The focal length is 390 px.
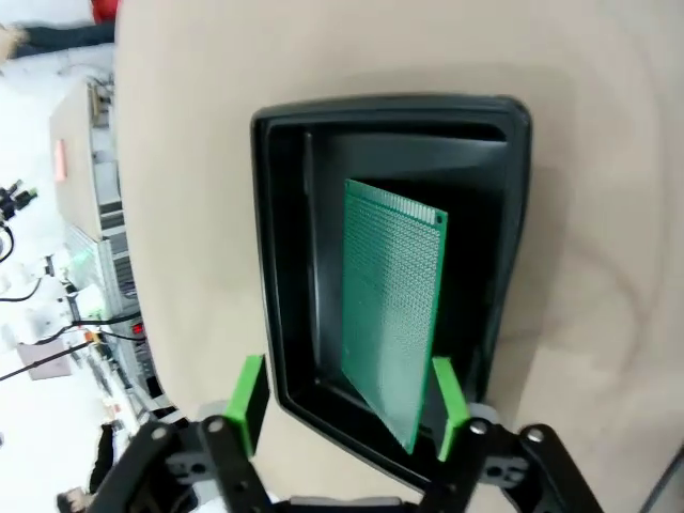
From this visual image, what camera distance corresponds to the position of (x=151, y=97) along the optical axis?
0.324 meters

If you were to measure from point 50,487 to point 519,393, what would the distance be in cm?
376.5

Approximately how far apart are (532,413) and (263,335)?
0.201 meters

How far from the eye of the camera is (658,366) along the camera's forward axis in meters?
0.112

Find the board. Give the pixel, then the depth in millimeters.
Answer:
[394,305], 174 millimeters

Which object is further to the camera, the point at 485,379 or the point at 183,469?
the point at 485,379

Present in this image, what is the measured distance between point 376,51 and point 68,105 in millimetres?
1604

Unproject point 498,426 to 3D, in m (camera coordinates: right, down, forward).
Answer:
(0.046, 0.047, 0.099)

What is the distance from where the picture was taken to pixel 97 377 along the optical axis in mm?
1685

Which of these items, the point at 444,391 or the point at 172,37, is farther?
the point at 172,37

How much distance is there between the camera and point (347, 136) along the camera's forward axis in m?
0.183

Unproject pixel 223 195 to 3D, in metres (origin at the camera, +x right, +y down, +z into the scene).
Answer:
(-0.088, -0.054, 0.274)

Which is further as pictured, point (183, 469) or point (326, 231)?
point (326, 231)

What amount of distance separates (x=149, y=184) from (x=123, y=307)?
3.877 feet

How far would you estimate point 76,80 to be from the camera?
6.737 ft

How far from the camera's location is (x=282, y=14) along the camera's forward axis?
0.621ft

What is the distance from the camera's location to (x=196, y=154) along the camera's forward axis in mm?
288

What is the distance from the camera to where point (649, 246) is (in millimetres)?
108

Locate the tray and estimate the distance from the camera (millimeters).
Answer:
[280, 268], 214 millimeters
